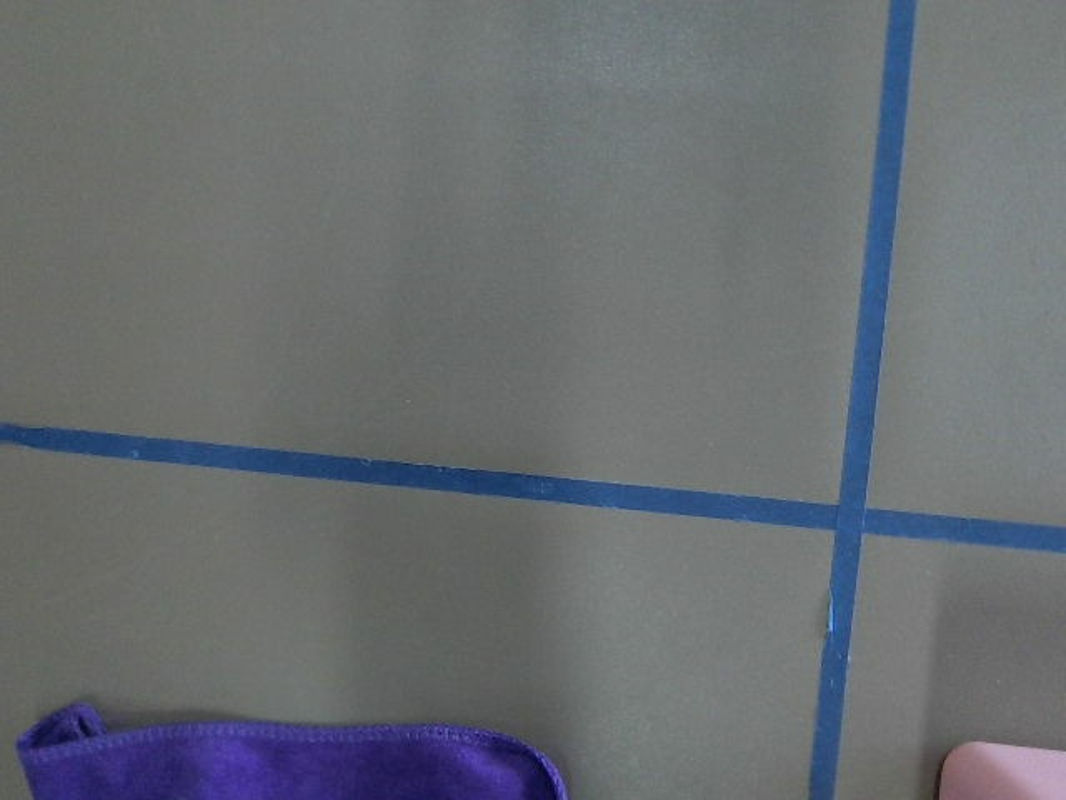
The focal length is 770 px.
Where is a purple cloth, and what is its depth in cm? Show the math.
Pixel: (72, 759)
Endpoints: (19, 752), (538, 752)
Size in the image = 538 - 19 = 519 px
Real size: about 21.0 cm
Depth = focal length * real size / size in the image = 770 * 21.0 / 519 = 31.2 cm
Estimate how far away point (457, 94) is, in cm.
30.8
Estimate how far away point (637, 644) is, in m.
0.306
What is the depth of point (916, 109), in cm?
29.5
